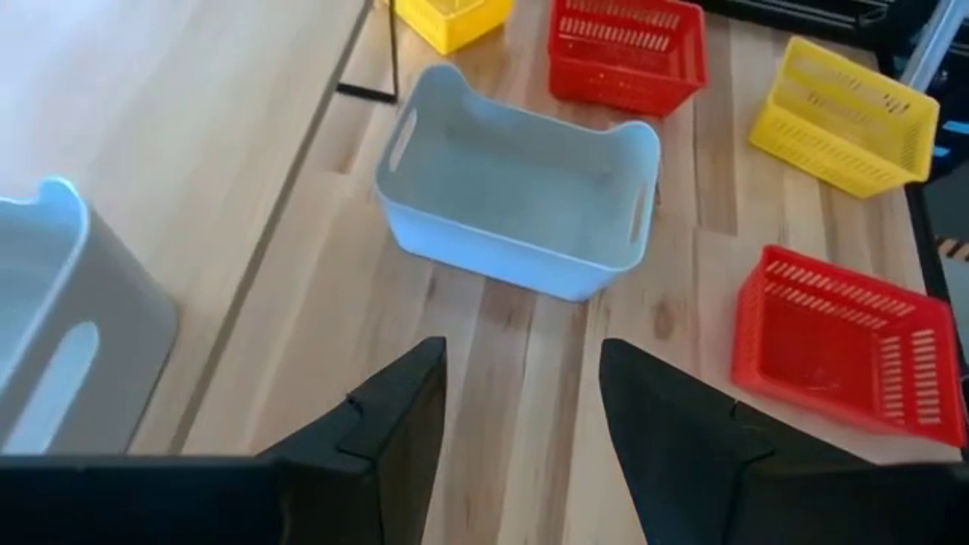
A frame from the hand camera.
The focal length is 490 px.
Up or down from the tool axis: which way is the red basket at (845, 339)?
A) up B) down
B
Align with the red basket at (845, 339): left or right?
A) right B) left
A
